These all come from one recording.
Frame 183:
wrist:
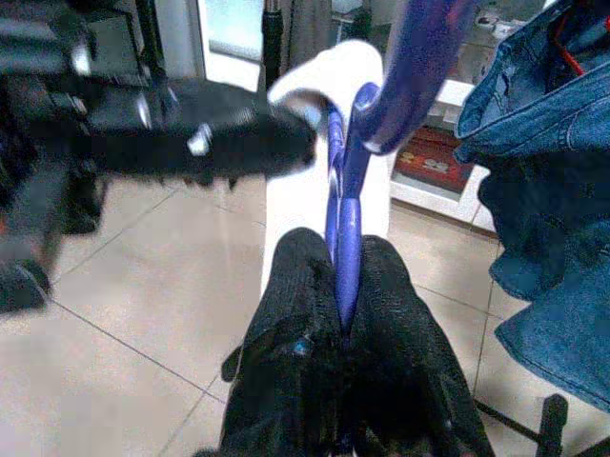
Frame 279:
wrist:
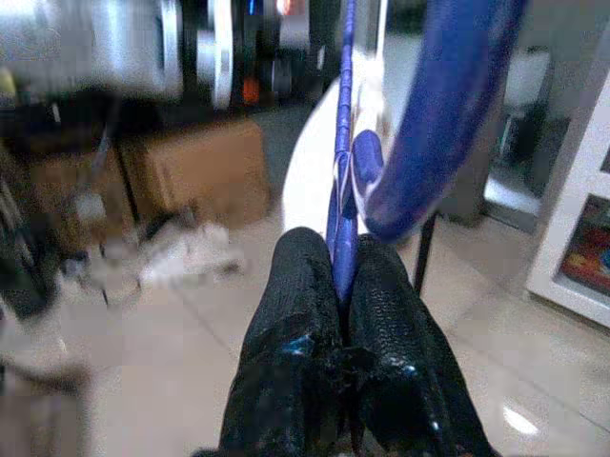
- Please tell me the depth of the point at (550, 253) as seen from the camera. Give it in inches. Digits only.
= 42.7
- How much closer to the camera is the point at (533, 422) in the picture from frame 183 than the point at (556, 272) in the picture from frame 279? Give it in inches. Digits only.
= 10.2
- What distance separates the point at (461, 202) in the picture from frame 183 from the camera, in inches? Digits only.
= 46.7
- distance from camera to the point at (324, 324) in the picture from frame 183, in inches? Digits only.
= 2.4
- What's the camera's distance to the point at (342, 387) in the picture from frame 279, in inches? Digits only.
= 2.5
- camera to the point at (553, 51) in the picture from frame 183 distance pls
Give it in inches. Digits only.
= 17.4
